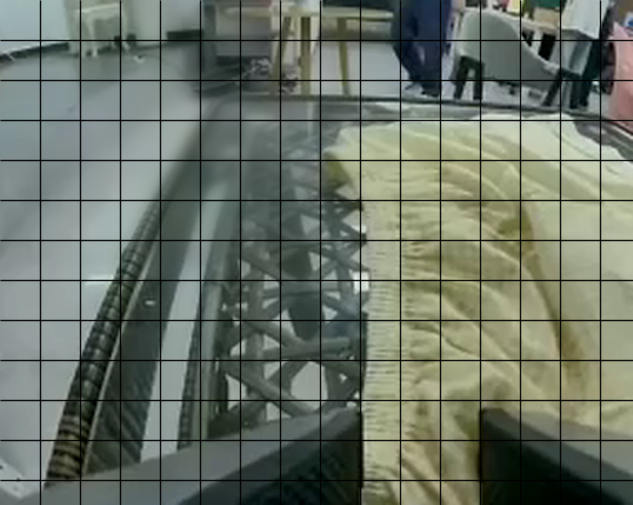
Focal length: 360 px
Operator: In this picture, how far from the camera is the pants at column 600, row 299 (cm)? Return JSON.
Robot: {"answer_cm": 14.0}
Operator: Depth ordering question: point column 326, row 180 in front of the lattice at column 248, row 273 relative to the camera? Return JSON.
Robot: {"answer": false}
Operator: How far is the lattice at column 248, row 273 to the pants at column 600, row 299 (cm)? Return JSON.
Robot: {"answer_cm": 19.1}
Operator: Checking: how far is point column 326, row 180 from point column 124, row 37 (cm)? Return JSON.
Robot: {"answer_cm": 367.8}
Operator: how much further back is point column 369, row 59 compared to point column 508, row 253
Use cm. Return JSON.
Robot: {"answer_cm": 368.2}
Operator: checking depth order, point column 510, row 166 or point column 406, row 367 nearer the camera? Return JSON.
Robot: {"answer": "point column 406, row 367"}
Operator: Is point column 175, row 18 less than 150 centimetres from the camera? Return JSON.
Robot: {"answer": false}
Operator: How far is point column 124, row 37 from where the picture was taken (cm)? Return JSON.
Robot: {"answer_cm": 295.9}
